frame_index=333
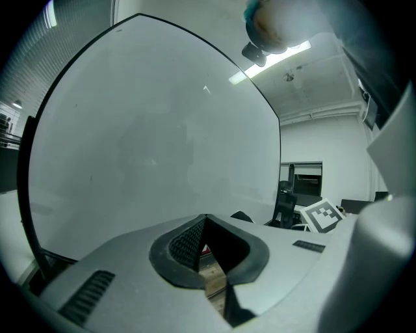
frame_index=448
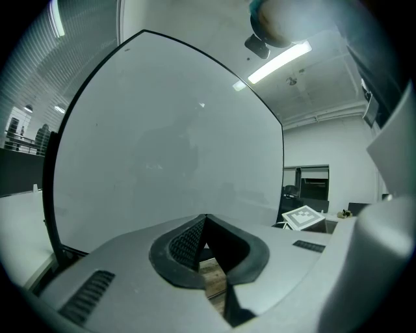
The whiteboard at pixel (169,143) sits 0.230 meters from the camera.
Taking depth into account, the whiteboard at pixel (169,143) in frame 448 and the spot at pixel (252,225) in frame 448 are 0.232 meters apart.
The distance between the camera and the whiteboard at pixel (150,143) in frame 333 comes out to 0.170 meters.
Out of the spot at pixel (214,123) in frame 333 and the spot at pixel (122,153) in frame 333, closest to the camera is the spot at pixel (122,153) in frame 333.
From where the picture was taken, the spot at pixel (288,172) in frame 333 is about 2.045 meters away.
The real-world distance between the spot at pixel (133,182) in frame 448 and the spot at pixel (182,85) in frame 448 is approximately 0.302 meters.
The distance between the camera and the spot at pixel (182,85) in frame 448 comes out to 0.247 meters.
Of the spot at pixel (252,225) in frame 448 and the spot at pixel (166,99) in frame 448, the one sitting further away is the spot at pixel (166,99) in frame 448.
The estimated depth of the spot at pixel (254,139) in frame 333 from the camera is 0.388 meters.
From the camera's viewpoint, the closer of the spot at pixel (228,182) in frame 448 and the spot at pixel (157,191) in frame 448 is the spot at pixel (157,191) in frame 448.
